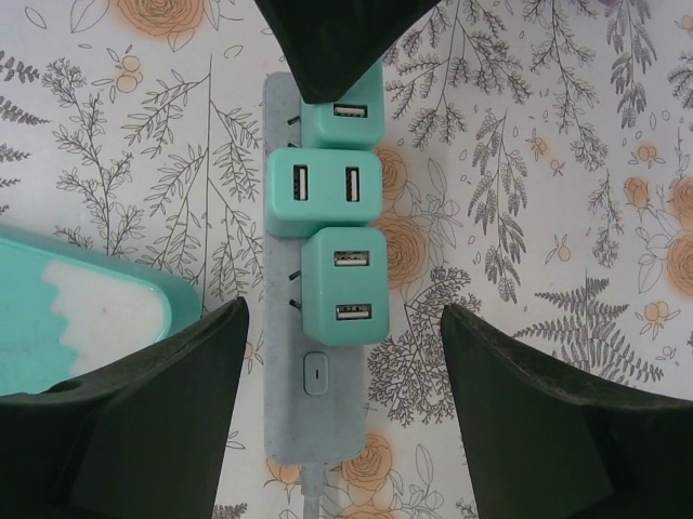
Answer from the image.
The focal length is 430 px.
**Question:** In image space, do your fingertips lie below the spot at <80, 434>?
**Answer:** No.

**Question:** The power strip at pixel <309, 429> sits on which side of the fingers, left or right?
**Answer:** That's left.

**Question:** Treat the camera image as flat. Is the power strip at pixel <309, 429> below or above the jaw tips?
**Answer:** The power strip at pixel <309, 429> appears below the jaw tips in the camera image.

